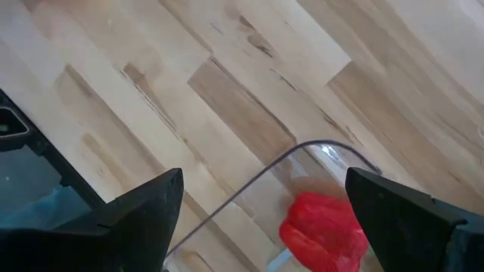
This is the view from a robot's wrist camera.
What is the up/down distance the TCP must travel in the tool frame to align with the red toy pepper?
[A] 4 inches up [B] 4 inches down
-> B
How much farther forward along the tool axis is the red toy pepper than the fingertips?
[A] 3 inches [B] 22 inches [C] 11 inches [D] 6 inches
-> A
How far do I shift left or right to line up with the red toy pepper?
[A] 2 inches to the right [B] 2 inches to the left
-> A
